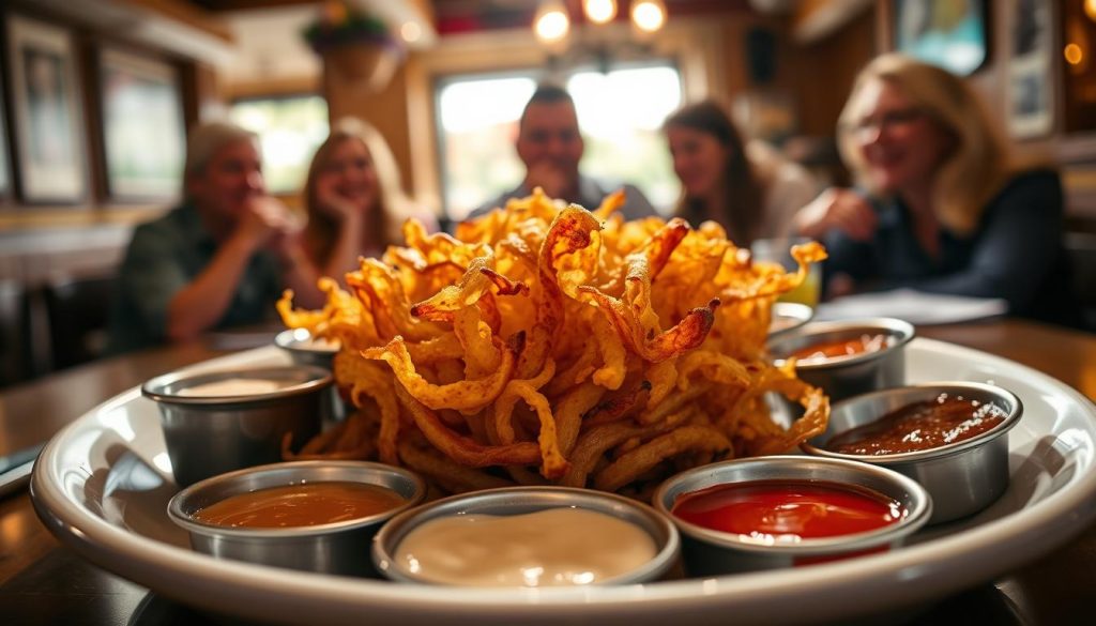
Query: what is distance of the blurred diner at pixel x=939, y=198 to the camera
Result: Roughly 1.97 m from the viewpoint.
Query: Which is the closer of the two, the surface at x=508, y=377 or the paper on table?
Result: Should be the surface at x=508, y=377.
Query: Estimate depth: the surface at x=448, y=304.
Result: Close to 0.81 m.
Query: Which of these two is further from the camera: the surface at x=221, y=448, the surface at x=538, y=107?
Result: The surface at x=538, y=107 sits farther back.
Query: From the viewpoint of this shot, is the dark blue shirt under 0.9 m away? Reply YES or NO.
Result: NO
